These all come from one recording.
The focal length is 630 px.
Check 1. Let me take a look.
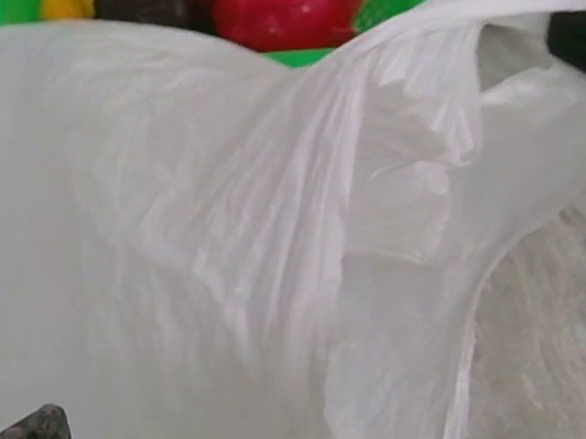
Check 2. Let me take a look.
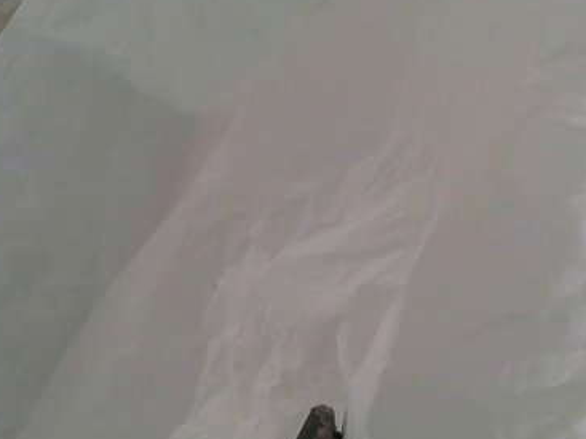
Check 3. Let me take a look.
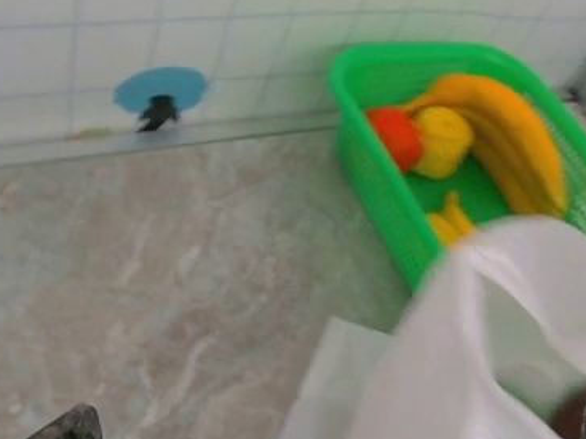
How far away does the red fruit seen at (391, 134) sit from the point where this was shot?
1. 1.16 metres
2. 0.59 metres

2

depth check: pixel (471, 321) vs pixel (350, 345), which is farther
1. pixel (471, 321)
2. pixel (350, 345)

2

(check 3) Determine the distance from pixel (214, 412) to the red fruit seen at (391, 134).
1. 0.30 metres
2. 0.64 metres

1

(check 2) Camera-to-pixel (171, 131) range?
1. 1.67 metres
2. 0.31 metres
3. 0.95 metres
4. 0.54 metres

2

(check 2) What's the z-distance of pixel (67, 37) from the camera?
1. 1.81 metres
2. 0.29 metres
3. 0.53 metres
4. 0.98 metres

2

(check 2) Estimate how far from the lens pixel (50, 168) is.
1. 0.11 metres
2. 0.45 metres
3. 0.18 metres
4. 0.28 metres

4

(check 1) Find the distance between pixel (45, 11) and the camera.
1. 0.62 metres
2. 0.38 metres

2

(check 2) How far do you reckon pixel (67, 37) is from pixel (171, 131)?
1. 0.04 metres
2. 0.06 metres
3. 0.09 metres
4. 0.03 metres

2

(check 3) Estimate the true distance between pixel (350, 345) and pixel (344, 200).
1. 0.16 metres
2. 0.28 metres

1

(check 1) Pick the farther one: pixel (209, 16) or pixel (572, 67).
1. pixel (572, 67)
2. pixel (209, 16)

2

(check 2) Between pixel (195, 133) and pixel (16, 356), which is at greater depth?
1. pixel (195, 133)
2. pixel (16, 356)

1

